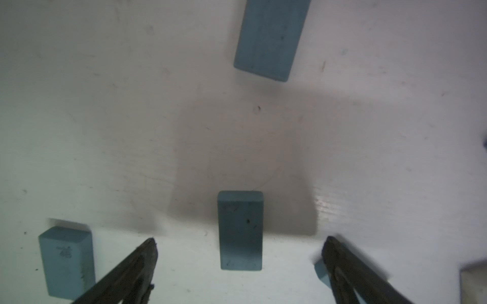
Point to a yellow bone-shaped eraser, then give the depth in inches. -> Yellow bone-shaped eraser not found.
Find a blue eraser and give the pixel. -> (240, 231)
